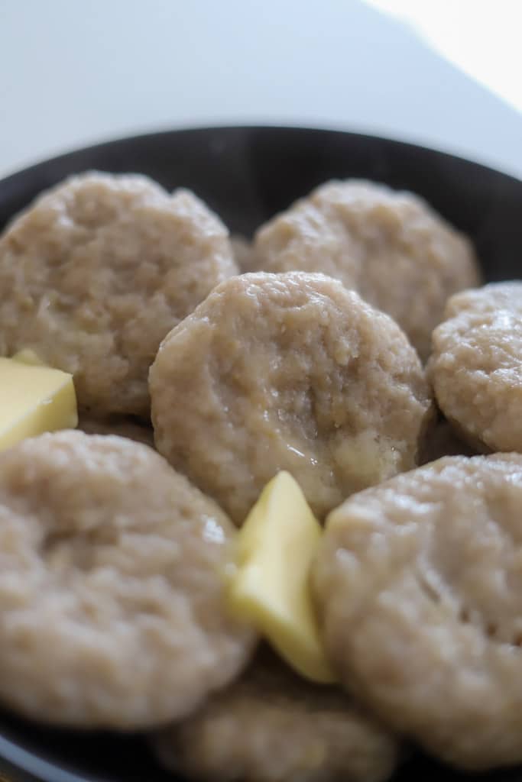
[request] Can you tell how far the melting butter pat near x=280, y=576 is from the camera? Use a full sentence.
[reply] The melting butter pat near x=280, y=576 is at a depth of 24.2 cm.
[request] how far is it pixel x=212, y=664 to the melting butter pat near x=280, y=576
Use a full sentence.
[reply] The distance separating pixel x=212, y=664 and the melting butter pat near x=280, y=576 is roughly 2.2 cm.
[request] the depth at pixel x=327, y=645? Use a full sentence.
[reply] In camera coordinates, pixel x=327, y=645 has a depth of 23.7 cm.
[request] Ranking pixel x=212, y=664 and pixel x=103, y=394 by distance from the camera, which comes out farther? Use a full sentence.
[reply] Between pixel x=212, y=664 and pixel x=103, y=394, the more distant from the lens is pixel x=103, y=394.
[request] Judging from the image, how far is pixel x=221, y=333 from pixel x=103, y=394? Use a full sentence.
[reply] The Euclidean distance from pixel x=221, y=333 to pixel x=103, y=394 measures 4.2 cm.
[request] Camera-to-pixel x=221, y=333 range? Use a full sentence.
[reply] From where the picture was taken, pixel x=221, y=333 is about 26.9 cm away.
